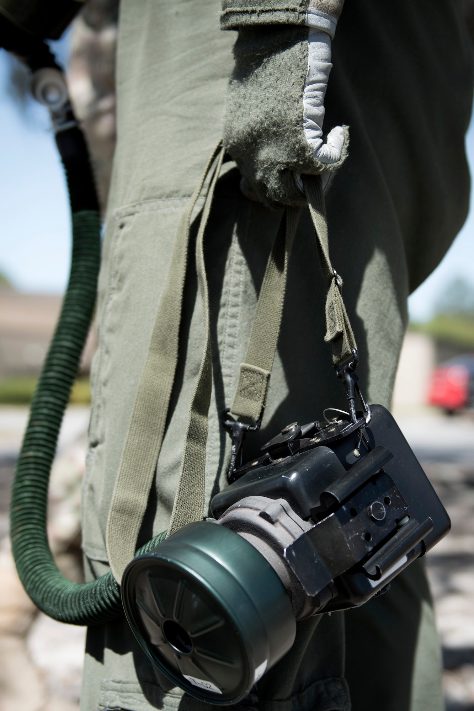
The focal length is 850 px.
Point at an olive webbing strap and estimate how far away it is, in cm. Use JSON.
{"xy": [149, 401], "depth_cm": 49.0}
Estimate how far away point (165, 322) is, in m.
0.49
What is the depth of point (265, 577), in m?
0.41
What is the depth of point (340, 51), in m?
0.52
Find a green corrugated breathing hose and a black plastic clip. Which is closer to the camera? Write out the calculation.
Green corrugated breathing hose: pixel (53, 411), depth ≈ 65.2 cm
Black plastic clip: pixel (237, 440), depth ≈ 48.4 cm
Comparison: 48.4 < 65.2
Closer to the camera: black plastic clip
